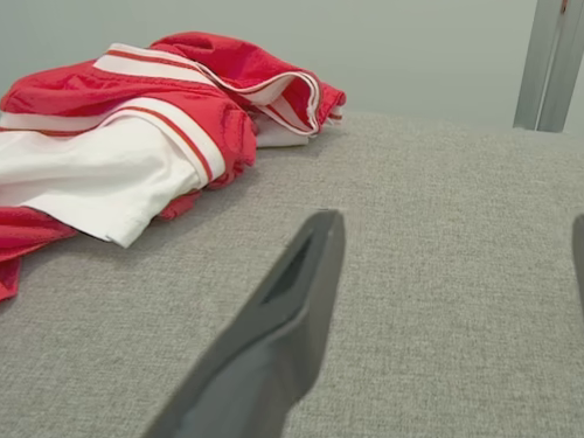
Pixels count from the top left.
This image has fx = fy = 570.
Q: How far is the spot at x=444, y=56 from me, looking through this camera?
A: Approximately 739 millimeters
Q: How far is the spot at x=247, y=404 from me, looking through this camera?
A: Approximately 74 millimeters
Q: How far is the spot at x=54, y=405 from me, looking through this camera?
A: Approximately 249 millimeters
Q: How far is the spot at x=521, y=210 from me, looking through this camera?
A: Approximately 336 millimeters
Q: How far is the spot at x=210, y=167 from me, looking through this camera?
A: Approximately 331 millimeters
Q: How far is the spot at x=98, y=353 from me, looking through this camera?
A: Approximately 268 millimeters
